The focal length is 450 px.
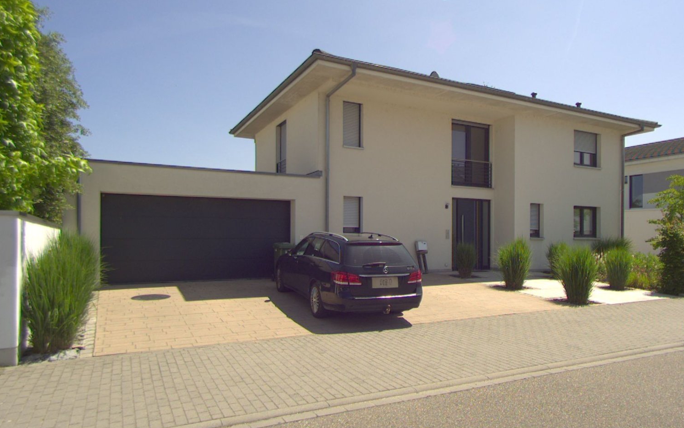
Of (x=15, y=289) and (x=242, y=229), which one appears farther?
(x=242, y=229)

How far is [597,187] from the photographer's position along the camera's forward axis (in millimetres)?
18016

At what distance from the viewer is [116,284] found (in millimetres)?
11482

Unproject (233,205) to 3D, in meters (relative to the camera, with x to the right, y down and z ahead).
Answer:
(-3.08, -0.23, 12.98)

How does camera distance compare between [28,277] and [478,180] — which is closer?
[28,277]

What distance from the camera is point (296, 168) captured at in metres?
15.1

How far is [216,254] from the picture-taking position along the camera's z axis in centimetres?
1269

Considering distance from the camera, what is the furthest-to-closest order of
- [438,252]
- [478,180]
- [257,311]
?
1. [478,180]
2. [438,252]
3. [257,311]

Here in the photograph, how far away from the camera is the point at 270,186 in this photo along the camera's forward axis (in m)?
13.0

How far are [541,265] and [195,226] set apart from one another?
12.2m

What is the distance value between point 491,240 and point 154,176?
11657 millimetres

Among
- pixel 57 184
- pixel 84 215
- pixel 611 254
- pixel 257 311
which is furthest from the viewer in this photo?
pixel 611 254

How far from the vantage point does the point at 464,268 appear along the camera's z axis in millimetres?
14104

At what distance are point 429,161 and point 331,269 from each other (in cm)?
896

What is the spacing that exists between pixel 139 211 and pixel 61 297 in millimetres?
6243

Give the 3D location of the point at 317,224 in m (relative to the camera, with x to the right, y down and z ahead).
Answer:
(-0.73, 0.33, 13.61)

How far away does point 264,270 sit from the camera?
13254 mm

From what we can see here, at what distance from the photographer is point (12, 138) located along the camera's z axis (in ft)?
20.2

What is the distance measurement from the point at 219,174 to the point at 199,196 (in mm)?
837

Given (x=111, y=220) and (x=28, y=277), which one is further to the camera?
(x=111, y=220)

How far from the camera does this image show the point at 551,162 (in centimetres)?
1680

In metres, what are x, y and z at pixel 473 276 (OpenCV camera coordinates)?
(4.05, 1.85, 13.62)

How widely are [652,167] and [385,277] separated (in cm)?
2756
